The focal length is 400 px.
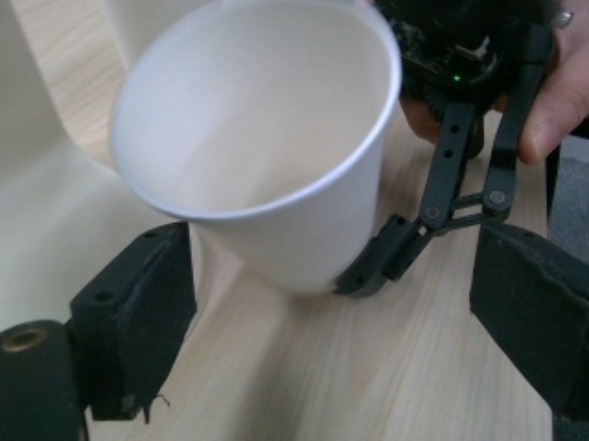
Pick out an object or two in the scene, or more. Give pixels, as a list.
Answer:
- cup (258, 146)

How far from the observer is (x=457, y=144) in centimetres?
15.1

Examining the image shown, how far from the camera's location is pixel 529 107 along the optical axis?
14.7cm

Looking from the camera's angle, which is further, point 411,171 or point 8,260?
point 411,171

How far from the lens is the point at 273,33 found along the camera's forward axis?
143 millimetres

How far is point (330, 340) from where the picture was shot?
164 mm

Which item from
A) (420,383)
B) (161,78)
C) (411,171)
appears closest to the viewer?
(161,78)

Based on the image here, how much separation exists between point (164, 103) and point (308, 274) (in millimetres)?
77

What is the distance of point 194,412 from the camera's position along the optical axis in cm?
14.2

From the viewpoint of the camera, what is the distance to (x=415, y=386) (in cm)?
15.4

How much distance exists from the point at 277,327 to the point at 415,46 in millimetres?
126

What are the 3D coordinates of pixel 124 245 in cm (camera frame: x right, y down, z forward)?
(-7.4, 1.1, 17.3)

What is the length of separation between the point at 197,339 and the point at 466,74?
0.482 feet

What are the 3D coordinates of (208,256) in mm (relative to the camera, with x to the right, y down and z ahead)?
(-40, 17, 187)

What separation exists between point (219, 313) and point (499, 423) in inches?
4.51

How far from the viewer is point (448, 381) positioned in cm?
15.5

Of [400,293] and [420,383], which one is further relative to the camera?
[400,293]

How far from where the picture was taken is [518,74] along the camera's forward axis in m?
0.15
